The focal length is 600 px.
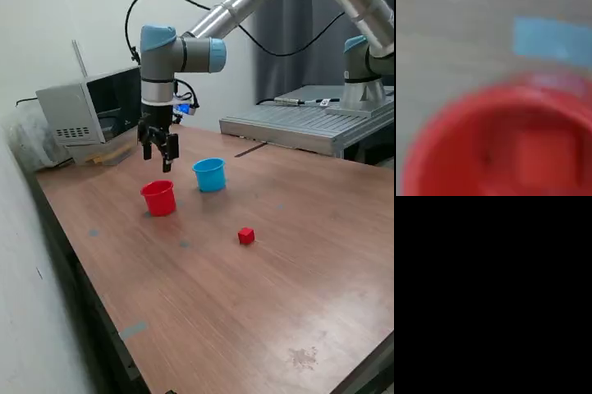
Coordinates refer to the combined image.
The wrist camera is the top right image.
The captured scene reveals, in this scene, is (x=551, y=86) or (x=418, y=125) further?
(x=418, y=125)

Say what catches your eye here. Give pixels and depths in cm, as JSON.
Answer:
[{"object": "red cube", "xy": [542, 162], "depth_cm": 28.3}]

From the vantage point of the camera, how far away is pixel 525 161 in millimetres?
285

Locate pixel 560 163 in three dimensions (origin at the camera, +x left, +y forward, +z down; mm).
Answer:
(-31, 281, 31)

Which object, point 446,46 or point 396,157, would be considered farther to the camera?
point 396,157

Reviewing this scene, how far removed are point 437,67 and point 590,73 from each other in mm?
74

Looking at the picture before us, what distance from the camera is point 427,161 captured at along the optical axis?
9.34 inches

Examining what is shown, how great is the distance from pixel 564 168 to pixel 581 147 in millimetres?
13

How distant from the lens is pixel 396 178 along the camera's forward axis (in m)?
0.32

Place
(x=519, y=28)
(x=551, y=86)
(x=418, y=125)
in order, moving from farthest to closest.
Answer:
(x=418, y=125)
(x=519, y=28)
(x=551, y=86)

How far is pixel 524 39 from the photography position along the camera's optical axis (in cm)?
28.1

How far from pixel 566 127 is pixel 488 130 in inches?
1.52

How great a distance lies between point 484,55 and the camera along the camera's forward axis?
0.29m

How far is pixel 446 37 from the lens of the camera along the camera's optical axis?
0.29m

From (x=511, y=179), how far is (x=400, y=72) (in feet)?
0.25

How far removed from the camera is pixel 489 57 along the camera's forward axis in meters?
0.29

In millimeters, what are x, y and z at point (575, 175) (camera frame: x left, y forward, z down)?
(-39, 282, 37)

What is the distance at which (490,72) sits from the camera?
0.949 ft
